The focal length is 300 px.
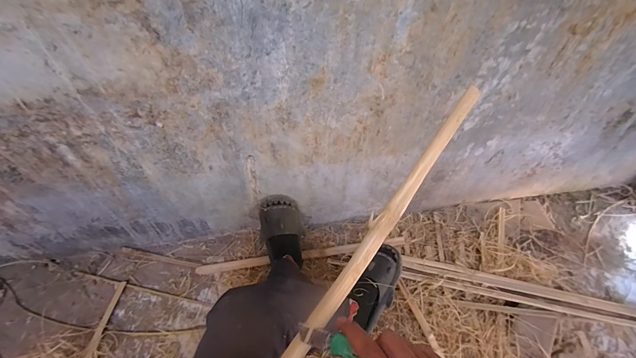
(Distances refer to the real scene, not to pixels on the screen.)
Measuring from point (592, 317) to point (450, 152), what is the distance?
60.5cm

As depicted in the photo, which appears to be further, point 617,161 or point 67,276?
point 617,161

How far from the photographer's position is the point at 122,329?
2.918ft

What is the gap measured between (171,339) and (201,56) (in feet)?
2.595

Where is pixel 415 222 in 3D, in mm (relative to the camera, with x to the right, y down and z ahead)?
(355, 160, 1095)

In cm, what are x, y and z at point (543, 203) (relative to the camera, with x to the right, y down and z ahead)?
(89.0, 9.8, 117.9)

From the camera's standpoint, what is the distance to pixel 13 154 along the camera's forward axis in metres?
0.702

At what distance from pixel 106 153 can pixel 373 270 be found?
75.1 centimetres

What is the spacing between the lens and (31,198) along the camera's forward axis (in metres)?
0.818

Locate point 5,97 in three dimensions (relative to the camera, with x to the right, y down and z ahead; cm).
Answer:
(-62.8, -16.3, 60.2)

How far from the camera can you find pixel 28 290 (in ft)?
3.190

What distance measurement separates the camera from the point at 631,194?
3.836 ft

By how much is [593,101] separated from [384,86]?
0.643m

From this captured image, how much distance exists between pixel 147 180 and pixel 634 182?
1.798 meters

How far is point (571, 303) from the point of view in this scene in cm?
87.1

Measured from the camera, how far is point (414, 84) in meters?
0.724

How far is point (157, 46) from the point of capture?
0.571m

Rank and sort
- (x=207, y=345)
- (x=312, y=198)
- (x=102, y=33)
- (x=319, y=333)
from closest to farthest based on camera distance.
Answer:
(x=319, y=333) < (x=207, y=345) < (x=102, y=33) < (x=312, y=198)

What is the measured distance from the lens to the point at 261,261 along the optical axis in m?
1.017

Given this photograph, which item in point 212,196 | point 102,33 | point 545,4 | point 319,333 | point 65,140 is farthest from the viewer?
point 212,196

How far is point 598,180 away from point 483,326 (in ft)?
2.690

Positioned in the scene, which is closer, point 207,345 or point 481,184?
point 207,345

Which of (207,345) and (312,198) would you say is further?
(312,198)
